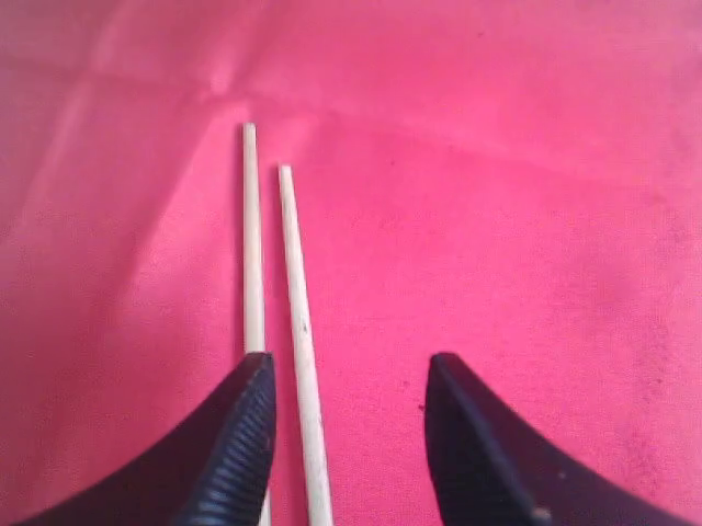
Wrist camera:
The side offset from the fingertips to the chopstick @ (305, 372) works out to 1.5 cm to the left.
The chopstick @ (305, 372) lies ahead of the gripper tips, along the gripper axis, by 4.8 cm.
